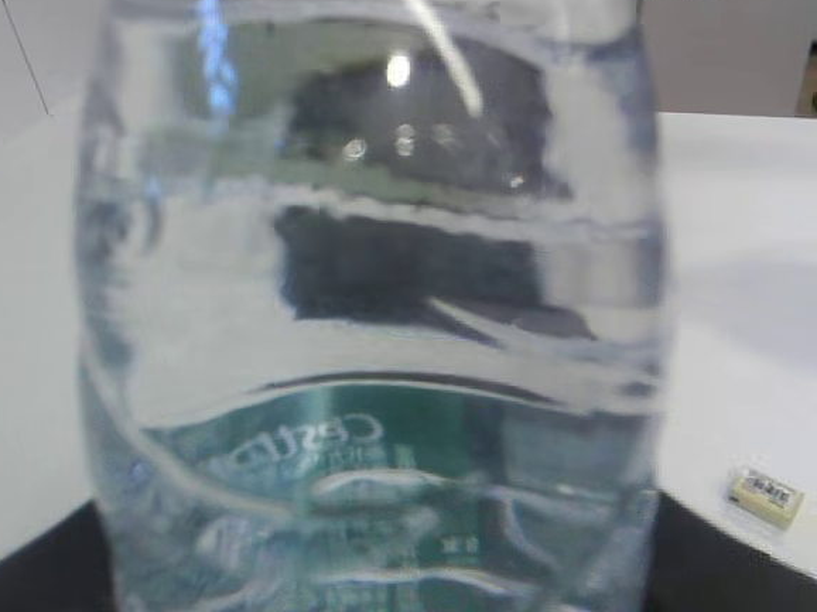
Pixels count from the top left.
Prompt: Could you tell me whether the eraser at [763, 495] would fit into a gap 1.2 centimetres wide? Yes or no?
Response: No

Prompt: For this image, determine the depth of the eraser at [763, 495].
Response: 39.2 centimetres

